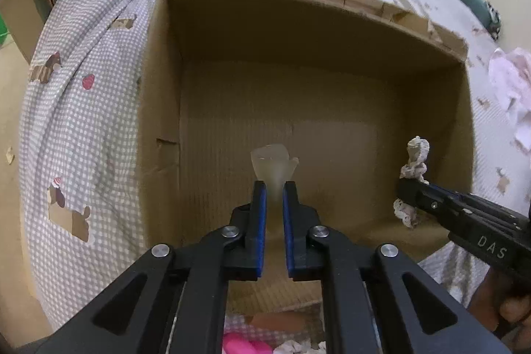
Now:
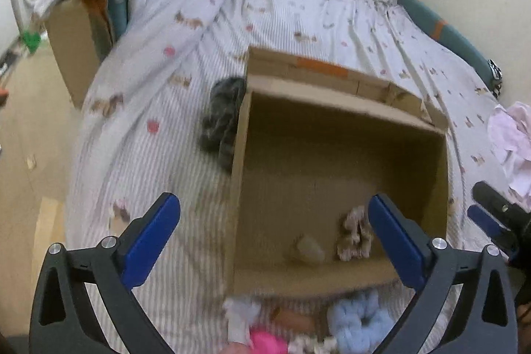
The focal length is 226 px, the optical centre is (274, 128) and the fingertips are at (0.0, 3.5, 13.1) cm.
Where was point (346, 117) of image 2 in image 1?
[334, 21]
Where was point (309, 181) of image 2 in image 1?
[285, 126]
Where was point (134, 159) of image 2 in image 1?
[68, 125]
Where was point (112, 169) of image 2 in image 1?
[47, 142]
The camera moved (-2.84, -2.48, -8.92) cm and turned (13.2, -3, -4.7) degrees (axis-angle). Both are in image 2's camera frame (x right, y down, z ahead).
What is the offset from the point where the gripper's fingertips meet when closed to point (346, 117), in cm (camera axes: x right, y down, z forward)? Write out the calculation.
Match in image 1: (334, 21)
Lens distortion: too large to triangulate
Depth ~ 23.7 cm
Right of the camera ~ 7.9 cm
Down from the camera ~ -1.2 cm
From the fingertips = (right, down, depth) - fingertips = (7.9, -1.2, 23.7) - (0.0, 3.5, 13.1) = (7.9, -4.7, 10.6) cm
Between the fingers? no
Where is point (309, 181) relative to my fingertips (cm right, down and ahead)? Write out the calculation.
Match in image 1: (285, 126)
Lens distortion: too large to triangulate
Depth ~ 30.0 cm
Right of the camera ~ 4.9 cm
Down from the camera ~ 7.2 cm
From the fingertips = (right, down, depth) - fingertips = (4.9, 7.2, 30.0) - (0.0, 3.5, 13.1) = (4.9, 3.7, 16.9) cm
Between the fingers? no
